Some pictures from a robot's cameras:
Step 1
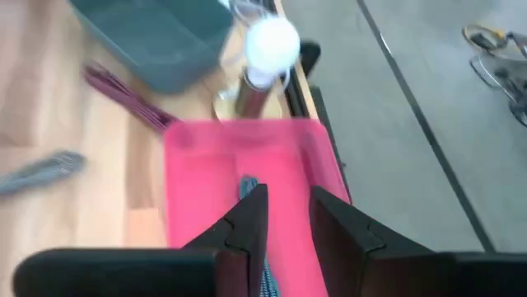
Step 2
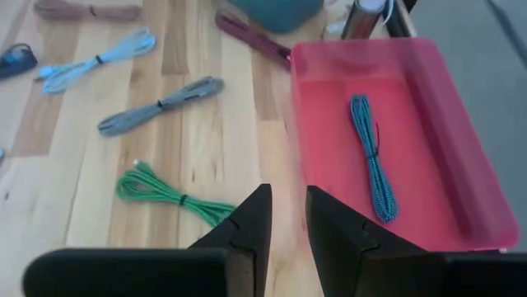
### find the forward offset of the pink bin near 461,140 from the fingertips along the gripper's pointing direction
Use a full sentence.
Looking down the gripper's axis, the fingertips are behind the pink bin near 461,140 by 18.7 cm.

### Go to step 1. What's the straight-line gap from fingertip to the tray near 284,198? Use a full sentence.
The gap from the gripper tips to the tray near 284,198 is around 23.5 cm.

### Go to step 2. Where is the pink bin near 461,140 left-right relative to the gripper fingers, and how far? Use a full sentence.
The arm's lateral step to align the jaws with the pink bin near 461,140 is 21.0 cm to the right.

